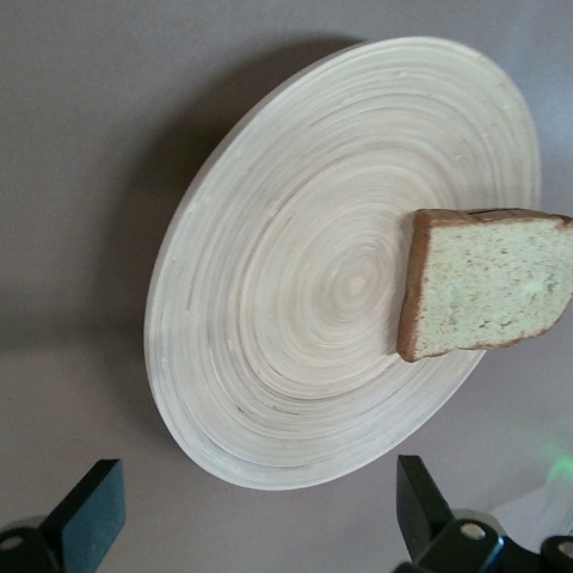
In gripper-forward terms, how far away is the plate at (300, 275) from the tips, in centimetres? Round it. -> 13 cm
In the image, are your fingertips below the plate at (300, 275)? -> yes
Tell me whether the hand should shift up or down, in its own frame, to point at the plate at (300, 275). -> up
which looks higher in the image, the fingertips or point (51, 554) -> the fingertips
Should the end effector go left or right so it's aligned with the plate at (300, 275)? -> right
